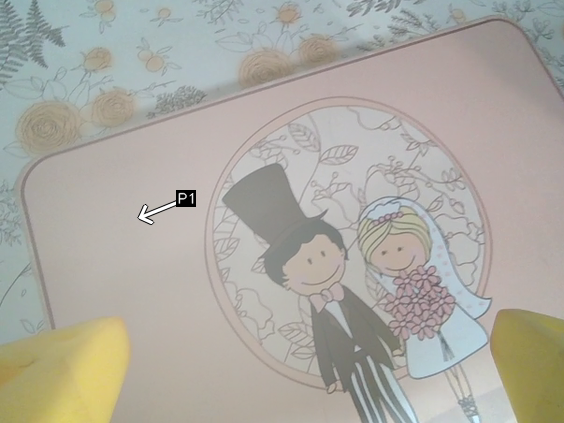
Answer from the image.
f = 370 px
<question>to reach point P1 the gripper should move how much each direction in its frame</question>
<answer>6.5 cm to the left; 0.3 cm up; 5.5 cm forward</answer>
